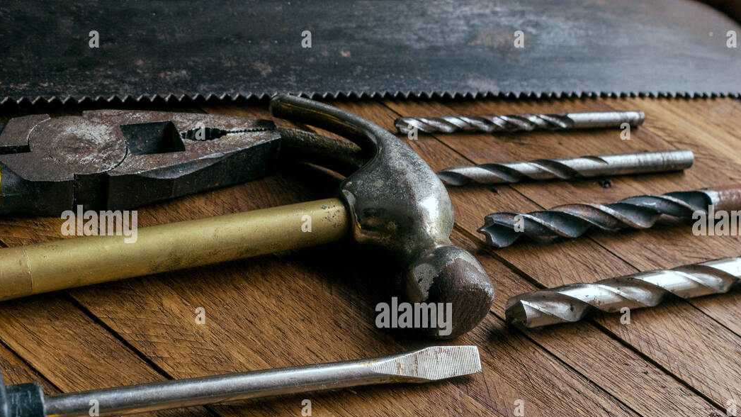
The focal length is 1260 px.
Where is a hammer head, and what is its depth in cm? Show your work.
Location: (401, 213)
Endpoints: (297, 97), (480, 320)
Size in the image = √((480 − 297)² + (320 − 97)²) = 288 px
Real size ≈ 8.9 cm
Depth = focal length × real size ÷ size in the image = 1260 × 8.9 ÷ 288 = 38.9 cm
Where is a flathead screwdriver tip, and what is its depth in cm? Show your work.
Location: (431, 364)
Endpoints: (372, 368), (480, 359)
Size in the image = √((480 − 372)² + (368 − 359)²) = 108 px
Real size ≈ 3.2 cm
Depth = focal length × real size ÷ size in the image = 1260 × 3.2 ÷ 108 = 37.3 cm
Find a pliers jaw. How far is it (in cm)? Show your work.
Location: (125, 159)
Endpoints: (0, 168), (276, 146)
Size in the image = √((276 − 0)² + (168 − 146)²) = 277 px
Real size ≈ 8.6 cm
Depth = focal length × real size ÷ size in the image = 1260 × 8.6 ÷ 277 = 39.1 cm
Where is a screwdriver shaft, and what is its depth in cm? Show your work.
Location: (265, 382)
Endpoints: (47, 411), (478, 356)
Size in the image = √((478 − 47)² + (411 − 356)²) = 434 px
Real size ≈ 12.0 cm
Depth = focal length × real size ÷ size in the image = 1260 × 12.0 ÷ 434 = 34.8 cm
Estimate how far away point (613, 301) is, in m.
0.41
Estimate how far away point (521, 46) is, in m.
0.52
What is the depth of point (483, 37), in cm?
51.7
